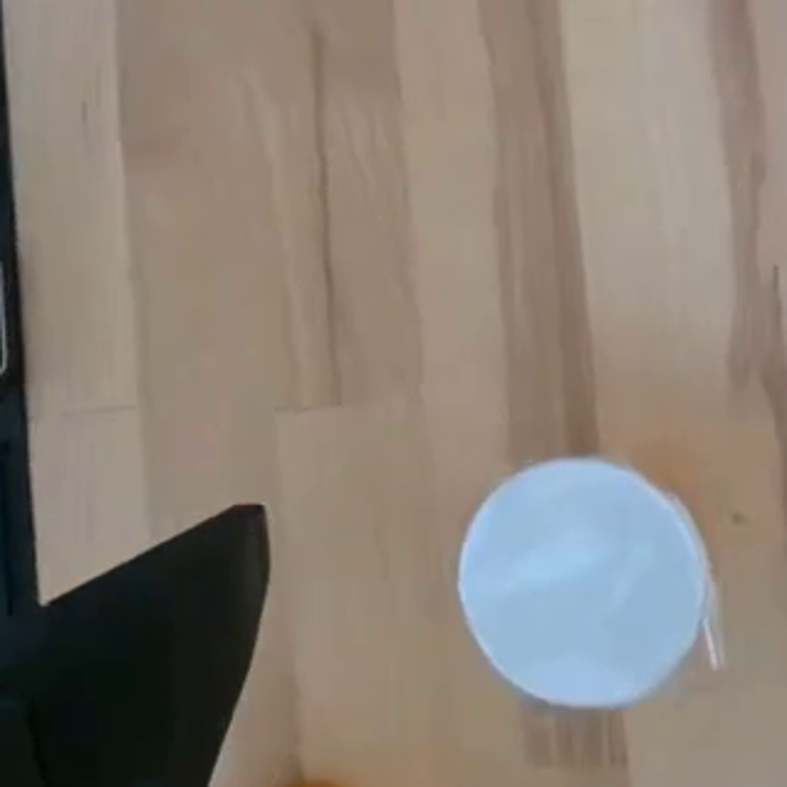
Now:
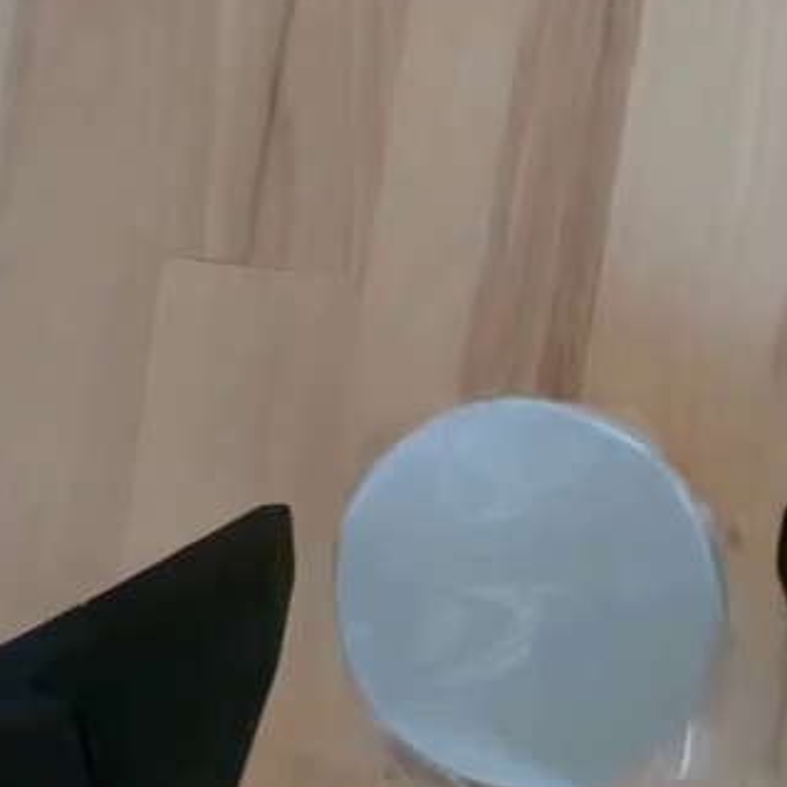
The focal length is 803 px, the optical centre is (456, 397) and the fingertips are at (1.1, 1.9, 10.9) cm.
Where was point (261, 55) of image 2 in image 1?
[312, 247]
